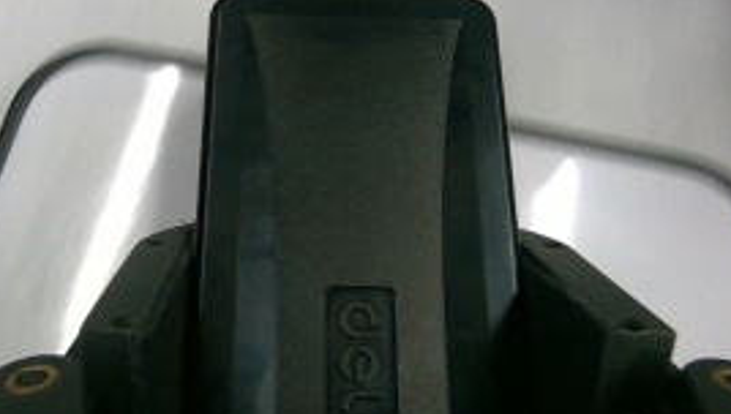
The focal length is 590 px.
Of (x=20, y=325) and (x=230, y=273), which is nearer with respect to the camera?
(x=230, y=273)

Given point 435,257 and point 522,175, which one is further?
point 522,175

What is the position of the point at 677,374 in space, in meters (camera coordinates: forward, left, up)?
(0.066, -0.033, -0.018)

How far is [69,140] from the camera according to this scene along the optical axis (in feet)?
0.410

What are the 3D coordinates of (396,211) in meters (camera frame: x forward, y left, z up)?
(0.084, -0.004, -0.001)

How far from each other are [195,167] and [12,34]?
60mm

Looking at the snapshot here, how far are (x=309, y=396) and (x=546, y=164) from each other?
0.082 meters

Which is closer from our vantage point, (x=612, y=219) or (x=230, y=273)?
(x=230, y=273)

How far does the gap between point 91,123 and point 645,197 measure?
0.397 ft

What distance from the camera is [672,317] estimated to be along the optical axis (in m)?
0.125

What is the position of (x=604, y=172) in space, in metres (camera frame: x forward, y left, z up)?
(0.134, -0.051, 0.007)

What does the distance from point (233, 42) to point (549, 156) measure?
0.076 metres

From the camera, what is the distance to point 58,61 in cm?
13.3

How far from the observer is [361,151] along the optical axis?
0.284 ft

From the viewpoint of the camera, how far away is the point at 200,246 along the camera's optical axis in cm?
8.0

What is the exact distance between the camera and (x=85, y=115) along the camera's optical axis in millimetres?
127

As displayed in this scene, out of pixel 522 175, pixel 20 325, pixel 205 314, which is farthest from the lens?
pixel 522 175

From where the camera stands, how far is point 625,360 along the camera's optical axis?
0.215 ft

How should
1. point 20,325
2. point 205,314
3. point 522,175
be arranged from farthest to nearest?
point 522,175
point 20,325
point 205,314

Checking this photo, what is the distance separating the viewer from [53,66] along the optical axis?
0.431 feet

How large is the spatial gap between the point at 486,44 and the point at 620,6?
0.076 m

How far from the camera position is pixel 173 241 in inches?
3.36

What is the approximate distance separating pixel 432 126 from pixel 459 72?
1.0 cm
